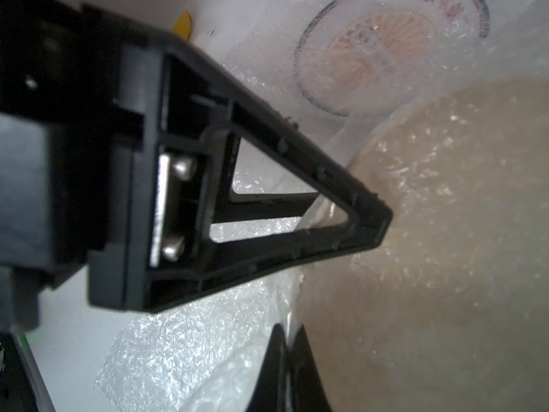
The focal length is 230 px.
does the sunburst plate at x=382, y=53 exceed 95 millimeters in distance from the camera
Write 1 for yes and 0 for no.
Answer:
1
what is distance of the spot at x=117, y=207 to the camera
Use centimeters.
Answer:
5.9
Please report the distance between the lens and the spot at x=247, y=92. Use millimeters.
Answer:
59
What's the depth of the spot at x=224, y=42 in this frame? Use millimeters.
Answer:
360
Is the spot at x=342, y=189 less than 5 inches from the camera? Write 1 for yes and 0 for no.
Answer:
1
